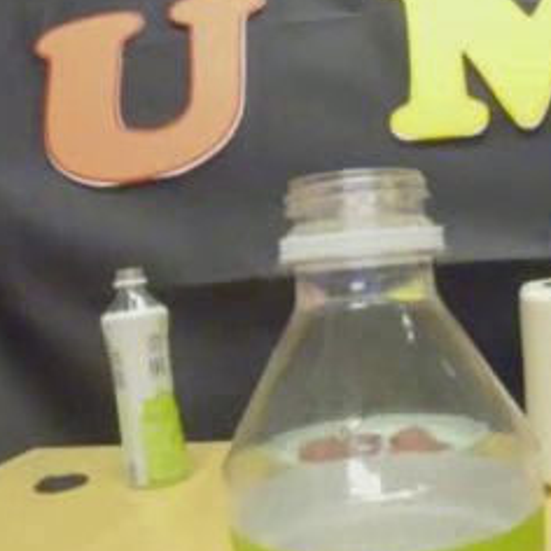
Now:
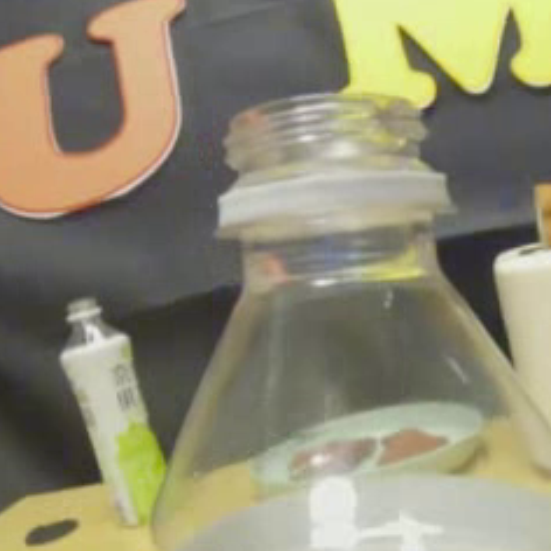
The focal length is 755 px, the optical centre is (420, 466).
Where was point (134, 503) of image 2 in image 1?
[148, 465]
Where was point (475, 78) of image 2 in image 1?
[527, 113]
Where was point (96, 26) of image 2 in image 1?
[178, 10]
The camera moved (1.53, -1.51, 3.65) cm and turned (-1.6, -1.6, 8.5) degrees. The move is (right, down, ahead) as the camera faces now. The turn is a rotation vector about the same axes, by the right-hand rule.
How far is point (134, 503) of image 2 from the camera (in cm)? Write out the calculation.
Match in image 1: (148, 465)
Lens distortion: too large to triangulate
Depth ≈ 57.3 cm
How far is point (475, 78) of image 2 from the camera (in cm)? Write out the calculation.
Match in image 1: (527, 113)
Lens distortion: too large to triangulate
Depth ≈ 68.0 cm
